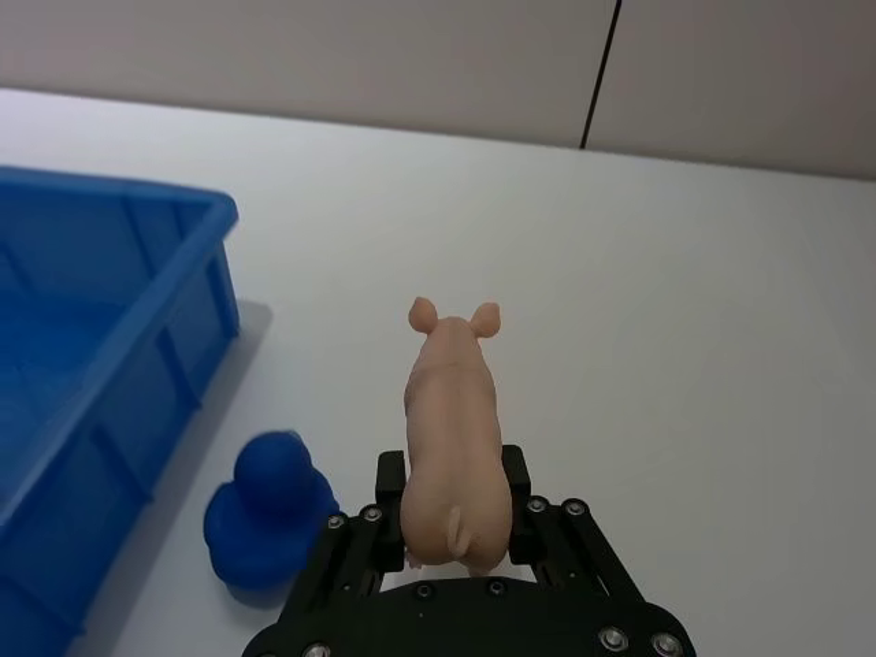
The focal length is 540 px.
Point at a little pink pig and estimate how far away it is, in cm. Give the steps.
Location: (452, 412)
Opposite edges: (407, 434), (500, 437)
Apparent size = sqrt((500 - 407)**2 + (437 - 434)**2) = 93 px
True size ~ 2.6 cm
Depth = focal length * true size / apparent size = 540 * 2.6 / 93 = 15.1 cm
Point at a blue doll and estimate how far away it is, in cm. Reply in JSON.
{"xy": [267, 508], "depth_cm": 17.8}
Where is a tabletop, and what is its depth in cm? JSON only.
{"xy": [685, 274], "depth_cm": 34.8}
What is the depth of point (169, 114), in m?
0.47
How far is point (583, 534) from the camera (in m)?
0.14
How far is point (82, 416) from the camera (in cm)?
15.6
